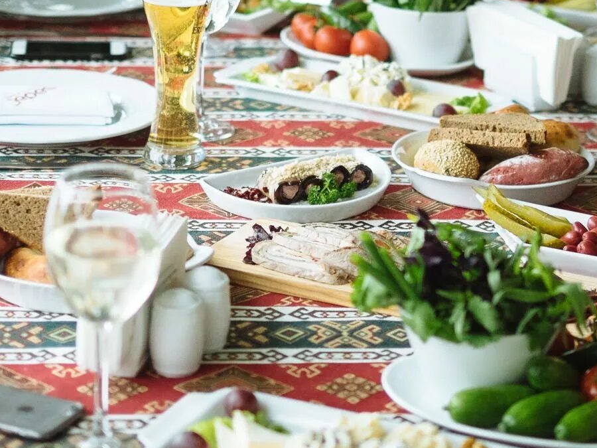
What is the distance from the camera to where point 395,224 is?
1525mm

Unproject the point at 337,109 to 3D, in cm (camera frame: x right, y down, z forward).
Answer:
(5, -16, 191)

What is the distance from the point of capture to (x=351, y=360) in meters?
1.22

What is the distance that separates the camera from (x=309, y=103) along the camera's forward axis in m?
1.92

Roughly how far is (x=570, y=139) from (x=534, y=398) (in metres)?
0.69

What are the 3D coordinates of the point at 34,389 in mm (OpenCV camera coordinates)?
(-222, 139, 1146)

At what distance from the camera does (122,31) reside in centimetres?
225

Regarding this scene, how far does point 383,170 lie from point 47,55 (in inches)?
27.0

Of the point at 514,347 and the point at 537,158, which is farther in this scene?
the point at 537,158

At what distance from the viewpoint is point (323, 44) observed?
2.06 meters

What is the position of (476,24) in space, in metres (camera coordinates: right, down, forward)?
(0.26, -0.29, 1.99)

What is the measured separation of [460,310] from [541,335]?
0.07 m

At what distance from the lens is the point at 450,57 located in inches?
81.0

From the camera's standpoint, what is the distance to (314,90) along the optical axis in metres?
1.93

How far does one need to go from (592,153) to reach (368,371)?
65 centimetres

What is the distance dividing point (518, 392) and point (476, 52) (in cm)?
102

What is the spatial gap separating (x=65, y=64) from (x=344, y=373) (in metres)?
1.00

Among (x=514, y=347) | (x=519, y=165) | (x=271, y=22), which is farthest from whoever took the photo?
(x=271, y=22)

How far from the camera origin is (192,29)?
163 centimetres

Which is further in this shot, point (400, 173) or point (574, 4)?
point (574, 4)

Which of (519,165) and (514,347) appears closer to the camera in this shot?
(514,347)

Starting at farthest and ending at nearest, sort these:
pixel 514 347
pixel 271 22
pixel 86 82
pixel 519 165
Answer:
1. pixel 271 22
2. pixel 86 82
3. pixel 519 165
4. pixel 514 347

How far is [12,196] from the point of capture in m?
1.31
